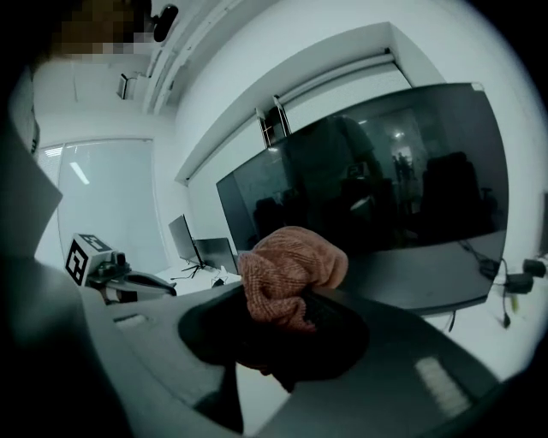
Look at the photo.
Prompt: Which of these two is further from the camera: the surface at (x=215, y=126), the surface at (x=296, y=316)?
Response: surface at (x=215, y=126)

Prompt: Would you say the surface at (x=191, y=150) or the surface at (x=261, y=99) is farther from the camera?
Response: surface at (x=191, y=150)

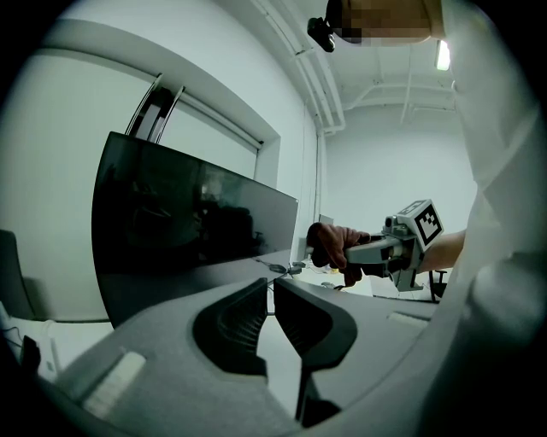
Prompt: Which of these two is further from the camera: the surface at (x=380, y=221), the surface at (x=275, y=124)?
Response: surface at (x=380, y=221)

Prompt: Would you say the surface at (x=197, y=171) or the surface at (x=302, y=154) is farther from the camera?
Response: surface at (x=302, y=154)

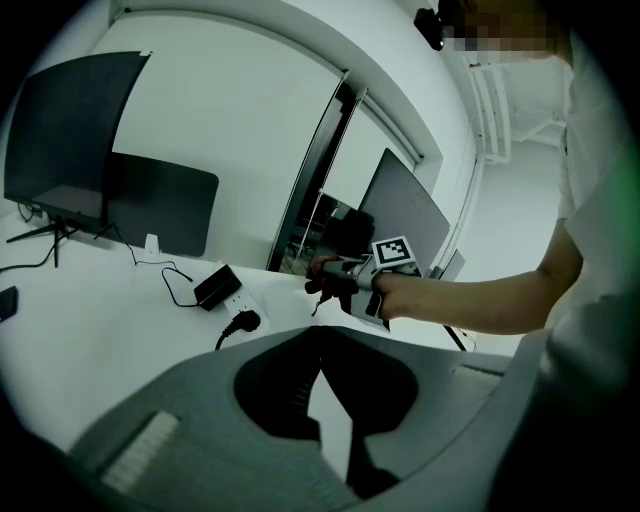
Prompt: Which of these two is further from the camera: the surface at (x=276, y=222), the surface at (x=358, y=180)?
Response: surface at (x=358, y=180)

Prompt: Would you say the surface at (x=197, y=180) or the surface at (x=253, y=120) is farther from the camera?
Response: surface at (x=253, y=120)

